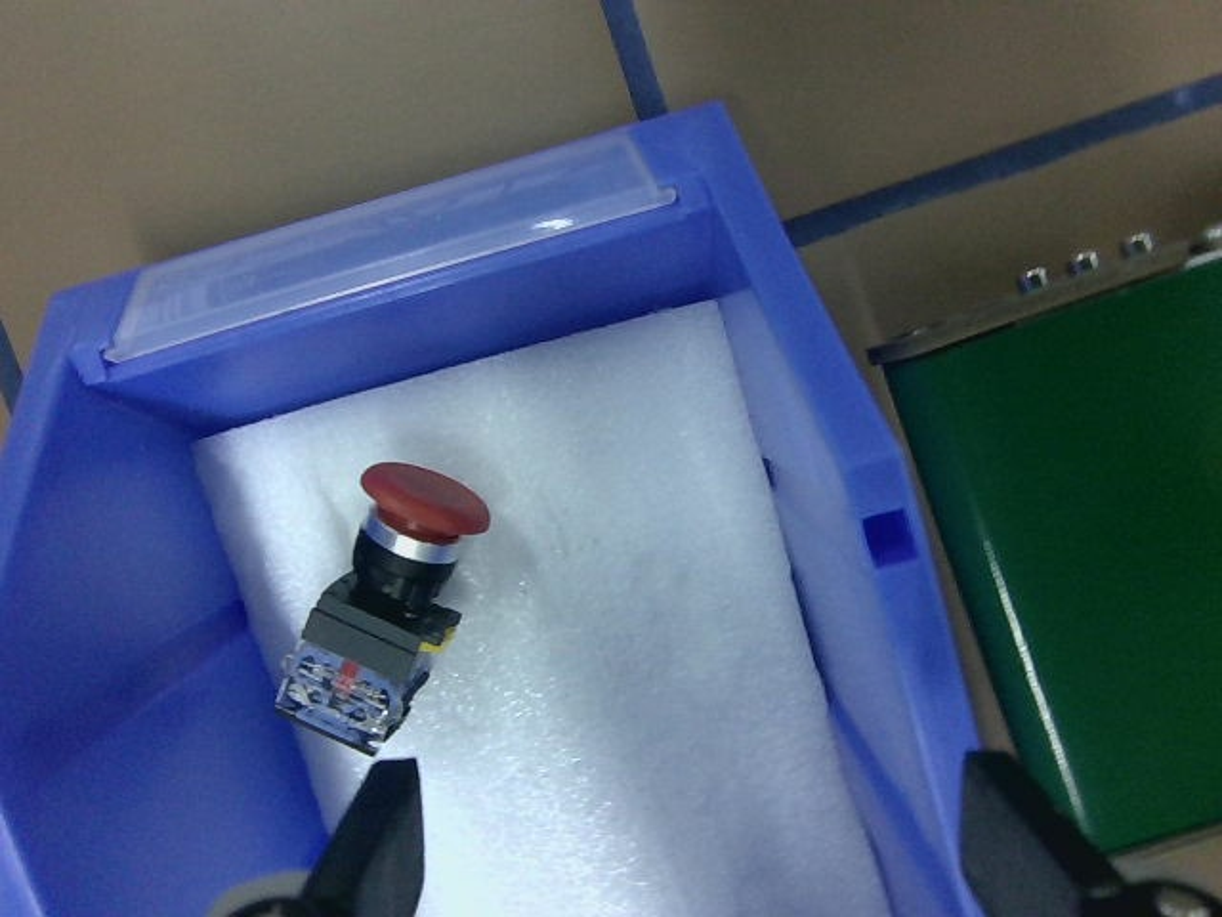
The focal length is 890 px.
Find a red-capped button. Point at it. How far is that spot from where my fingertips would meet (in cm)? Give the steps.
Where the fingertips would meet: pixel (684, 779), depth ~ 16.0 cm
Red-capped button: pixel (426, 505), depth ~ 24.0 cm
Forward = object depth - fingertip depth = 24.0 - 16.0 = 8.0 cm
Right of the fingertips ~ -6.4 cm
Down from the fingertips ~ -4.6 cm
Straight-line distance = sqrt(forward**2 + right**2 + down**2) = sqrt(8.0**2 + (-6.4)**2 + (-4.6)**2) = 11.2 cm
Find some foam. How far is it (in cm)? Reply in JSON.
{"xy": [617, 734], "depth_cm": 28.1}
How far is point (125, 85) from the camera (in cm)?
29.3
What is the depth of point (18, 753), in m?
0.185
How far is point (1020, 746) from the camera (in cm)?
24.8
